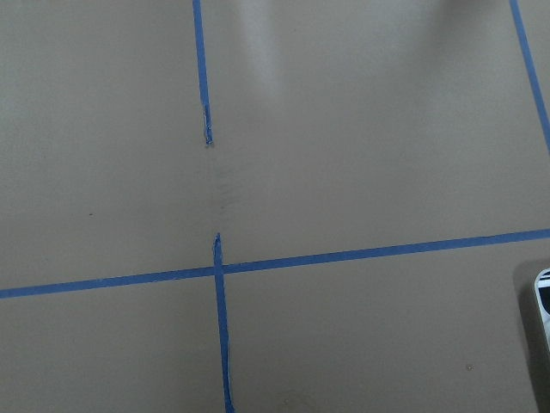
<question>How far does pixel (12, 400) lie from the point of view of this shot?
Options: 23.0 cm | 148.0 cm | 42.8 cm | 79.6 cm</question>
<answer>42.8 cm</answer>
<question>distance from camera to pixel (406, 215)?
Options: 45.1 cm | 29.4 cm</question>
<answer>45.1 cm</answer>
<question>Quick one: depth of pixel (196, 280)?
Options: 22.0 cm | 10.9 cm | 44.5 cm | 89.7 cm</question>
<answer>44.5 cm</answer>
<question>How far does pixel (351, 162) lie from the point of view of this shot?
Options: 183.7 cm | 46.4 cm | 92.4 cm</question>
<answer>46.4 cm</answer>
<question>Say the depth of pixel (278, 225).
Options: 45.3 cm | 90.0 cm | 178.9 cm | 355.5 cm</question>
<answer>45.3 cm</answer>
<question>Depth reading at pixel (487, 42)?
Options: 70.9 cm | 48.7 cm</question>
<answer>48.7 cm</answer>
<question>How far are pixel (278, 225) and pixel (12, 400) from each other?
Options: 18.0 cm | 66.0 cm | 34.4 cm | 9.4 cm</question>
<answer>34.4 cm</answer>
